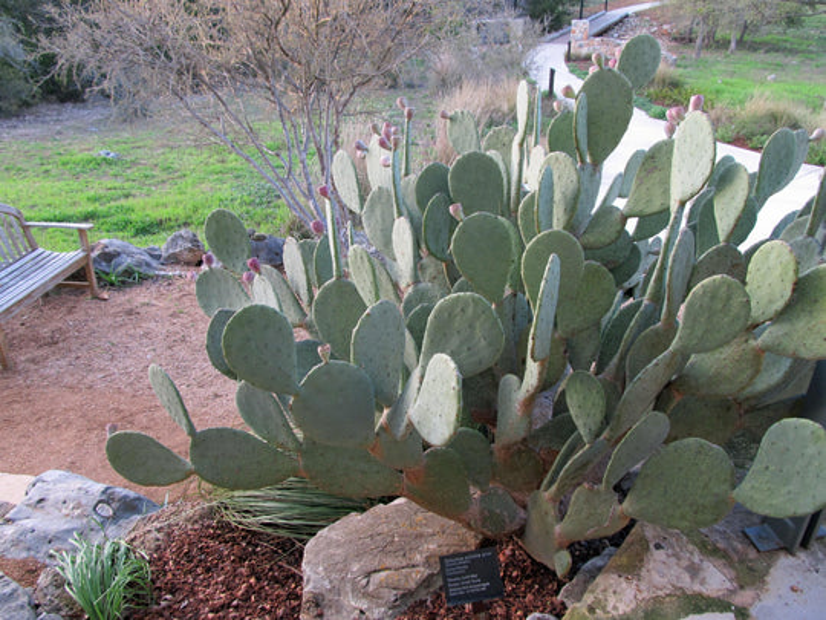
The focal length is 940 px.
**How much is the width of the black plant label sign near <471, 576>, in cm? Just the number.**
11.4

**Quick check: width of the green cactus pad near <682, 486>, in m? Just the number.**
0.252

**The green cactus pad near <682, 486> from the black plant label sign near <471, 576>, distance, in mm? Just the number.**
507

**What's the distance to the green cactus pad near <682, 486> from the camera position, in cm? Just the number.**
198.6

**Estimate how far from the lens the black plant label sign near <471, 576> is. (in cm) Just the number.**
209.8

